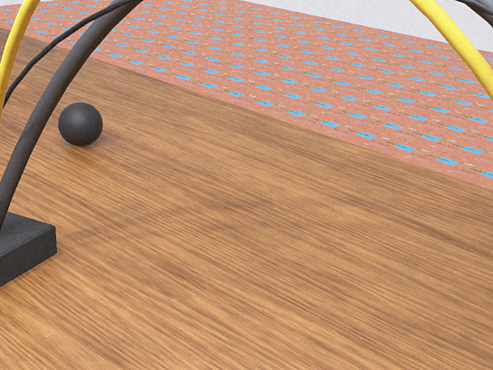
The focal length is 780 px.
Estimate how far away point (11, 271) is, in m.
0.612
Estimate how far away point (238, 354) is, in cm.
53.8
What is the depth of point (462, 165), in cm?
304.2
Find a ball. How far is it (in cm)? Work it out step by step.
Pixel: (80, 124)
Opposite edges: (60, 114), (99, 133)
Span in pixels = √((99 − 60)² + (133 − 114)²) = 43 px
Real span ≈ 4.9 cm
Depth = focal length × real span ÷ span in pixels = 780 × 4.9 ÷ 43 = 88.9 cm
